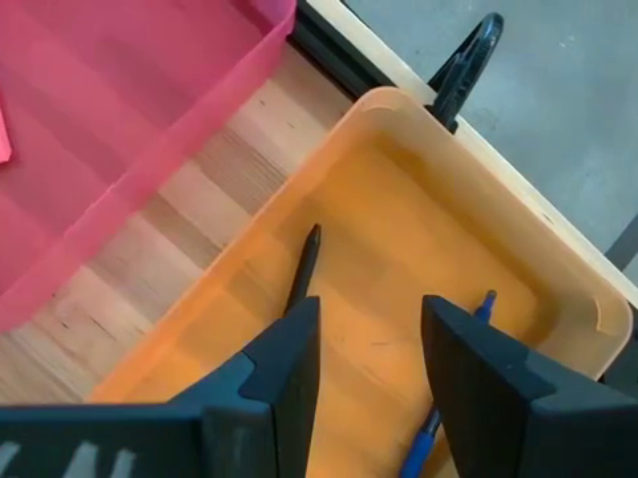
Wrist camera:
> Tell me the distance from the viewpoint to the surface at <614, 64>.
Seen from the camera, the surface at <614, 64> lies at a depth of 1247 millimetres.
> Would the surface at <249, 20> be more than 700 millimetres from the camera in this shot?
No.
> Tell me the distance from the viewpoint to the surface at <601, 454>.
The surface at <601, 454> sits 45 millimetres from the camera.
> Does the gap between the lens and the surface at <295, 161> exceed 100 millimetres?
Yes.
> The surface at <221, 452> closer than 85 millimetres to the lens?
Yes.
